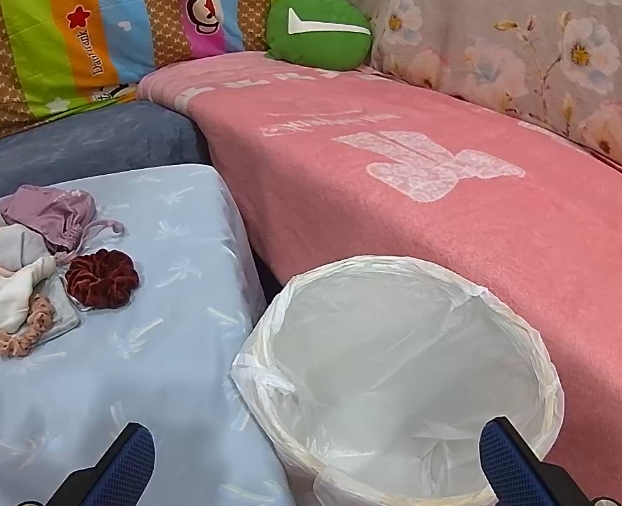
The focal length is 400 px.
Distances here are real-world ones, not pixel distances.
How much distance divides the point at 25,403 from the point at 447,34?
47.15 inches

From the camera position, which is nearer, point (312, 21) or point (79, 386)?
point (79, 386)

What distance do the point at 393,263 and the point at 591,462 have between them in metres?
0.28

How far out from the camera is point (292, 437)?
0.24 meters

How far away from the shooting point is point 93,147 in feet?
2.49

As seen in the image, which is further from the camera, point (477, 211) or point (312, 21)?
point (312, 21)

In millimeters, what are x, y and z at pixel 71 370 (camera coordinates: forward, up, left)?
(273, -86, 194)

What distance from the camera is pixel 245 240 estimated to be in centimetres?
58.0

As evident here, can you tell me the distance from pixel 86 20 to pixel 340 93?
0.72 metres

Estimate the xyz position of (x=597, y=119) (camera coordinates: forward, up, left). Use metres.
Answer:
(0.722, 0.337, -0.645)

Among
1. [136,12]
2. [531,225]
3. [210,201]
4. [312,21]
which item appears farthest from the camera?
[312,21]

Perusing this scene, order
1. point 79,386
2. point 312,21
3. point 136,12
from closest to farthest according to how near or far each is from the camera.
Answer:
point 79,386
point 136,12
point 312,21

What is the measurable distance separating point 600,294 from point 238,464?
375 mm

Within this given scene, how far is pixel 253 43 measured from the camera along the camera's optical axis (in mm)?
1233

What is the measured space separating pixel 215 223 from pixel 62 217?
0.620ft

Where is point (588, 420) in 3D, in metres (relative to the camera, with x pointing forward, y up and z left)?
(0.271, -0.137, -0.246)

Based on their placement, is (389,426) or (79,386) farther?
(389,426)

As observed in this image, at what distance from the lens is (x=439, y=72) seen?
42.38 inches

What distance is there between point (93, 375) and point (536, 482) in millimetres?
303

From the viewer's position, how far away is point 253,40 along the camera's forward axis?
1.23m

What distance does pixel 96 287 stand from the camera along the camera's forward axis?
319mm

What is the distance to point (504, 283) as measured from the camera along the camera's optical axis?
1.135 feet

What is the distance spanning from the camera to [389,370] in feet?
1.48
